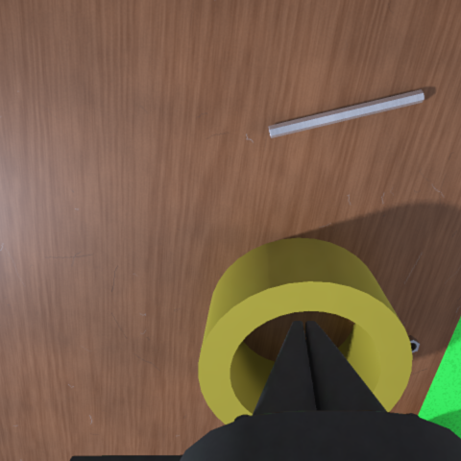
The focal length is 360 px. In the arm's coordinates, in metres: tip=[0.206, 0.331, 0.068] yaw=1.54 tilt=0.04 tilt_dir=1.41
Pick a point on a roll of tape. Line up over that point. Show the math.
Roll of tape: pixel (290, 289)
Spot straight below the gripper: (296, 287)
Offset right in the picture ≈ -0.003 m
Offset up in the picture ≈ -0.001 m
Picture right, in the arm's axes = (cos(yaw), sin(yaw)) = (cos(1.54), sin(1.54)) = (0.031, 1.000)
Picture up, in the arm's axes = (-sin(yaw), cos(yaw)) = (-1.000, 0.031)
Move = offset right * picture right + offset up * picture up = -0.003 * (0.031, 1.000) + (-0.001) * (-1.000, 0.031) = (0.001, -0.003) m
New position = tip + move = (0.206, 0.331) + (0.001, -0.003) = (0.207, 0.328) m
Distance to move = sqrt(0.001^2 + (-0.003)^2) = 0.003 m
Lined up before moving (within 0.02 m)? 0.003 < 0.02, so yes
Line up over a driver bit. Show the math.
Driver bit: pixel (347, 113)
Spot straight below the gripper: (296, 287)
Offset right in the picture ≈ 0.029 m
Offset up in the picture ≈ 0.070 m
Picture right, in the arm's axes = (cos(yaw), sin(yaw)) = (cos(1.54), sin(1.54)) = (0.031, 1.000)
Picture up, in the arm's axes = (-sin(yaw), cos(yaw)) = (-1.000, 0.031)
Move = offset right * picture right + offset up * picture up = 0.029 * (0.031, 1.000) + 0.070 * (-1.000, 0.031) = (-0.069, 0.031) m
New position = tip + move = (0.206, 0.331) + (-0.069, 0.031) = (0.137, 0.362) m
Distance to move = sqrt((-0.069)^2 + 0.031^2) = 0.076 m
Lined up before moving (within 0.02 m)? 0.076 >= 0.02, so no
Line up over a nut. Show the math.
Nut: pixel (414, 344)
Spot straight below the gripper: (296, 287)
Offset right in the picture ≈ 0.082 m
Offset up in the picture ≈ -0.075 m
Picture right, in the arm's axes = (cos(yaw), sin(yaw)) = (cos(1.54), sin(1.54)) = (0.031, 1.000)
Picture up, in the arm's axes = (-sin(yaw), cos(yaw)) = (-1.000, 0.031)
Move = offset right * picture right + offset up * picture up = 0.082 * (0.031, 1.000) + (-0.075) * (-1.000, 0.031) = (0.078, 0.080) m
New position = tip + move = (0.206, 0.331) + (0.078, 0.080) = (0.284, 0.411) m
Distance to move = sqrt(0.078^2 + 0.080^2) = 0.112 m
Lined up before moving (within 0.02 m)? 0.112 >= 0.02, so no
